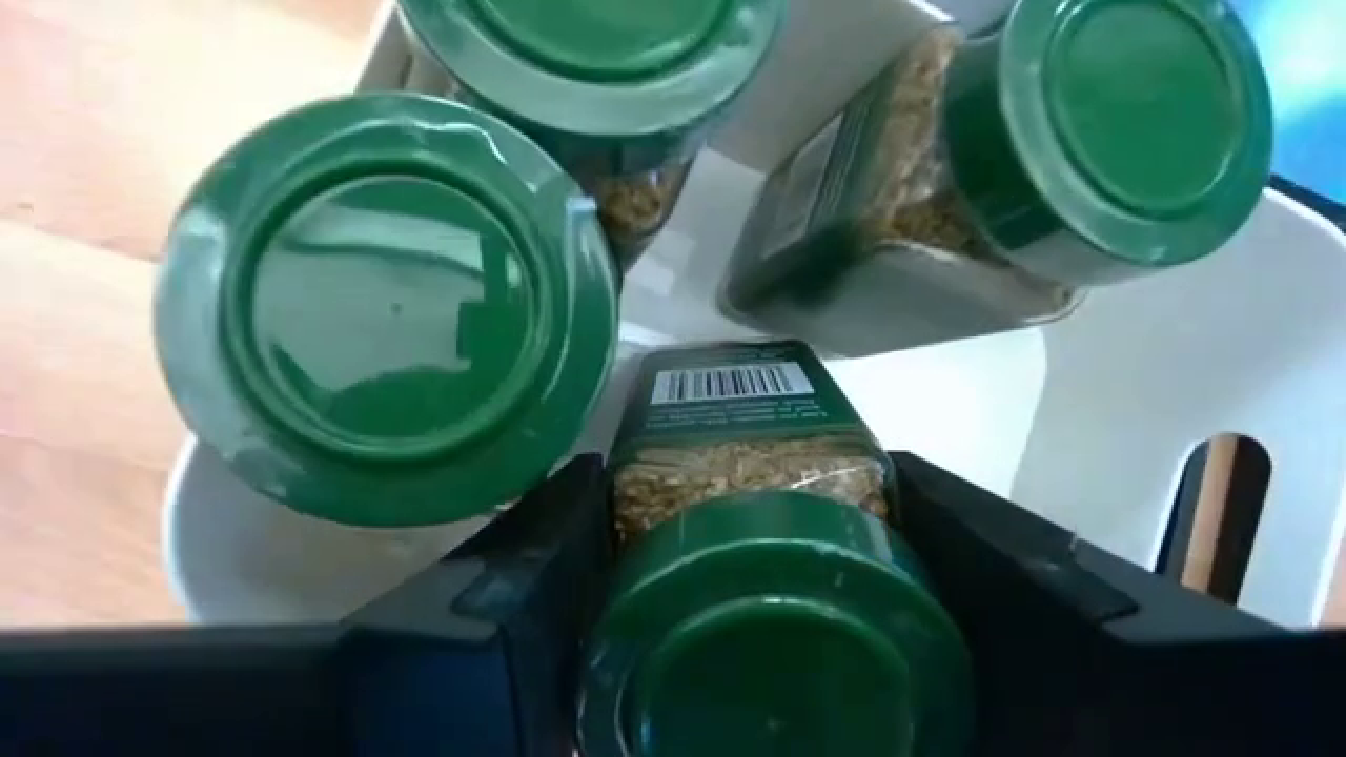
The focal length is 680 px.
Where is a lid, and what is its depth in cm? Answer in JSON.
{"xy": [385, 293], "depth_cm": 6.7}
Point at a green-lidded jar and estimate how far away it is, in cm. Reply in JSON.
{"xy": [1039, 167], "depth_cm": 8.6}
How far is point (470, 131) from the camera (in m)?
0.068
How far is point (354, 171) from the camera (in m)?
0.066
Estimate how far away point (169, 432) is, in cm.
16.3
